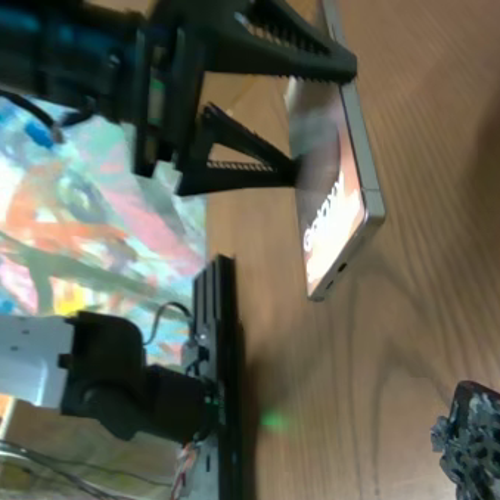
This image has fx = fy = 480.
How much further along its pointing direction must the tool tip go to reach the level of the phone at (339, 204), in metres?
0.126 m ahead.
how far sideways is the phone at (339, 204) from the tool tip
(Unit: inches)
Around 2.5 in right.
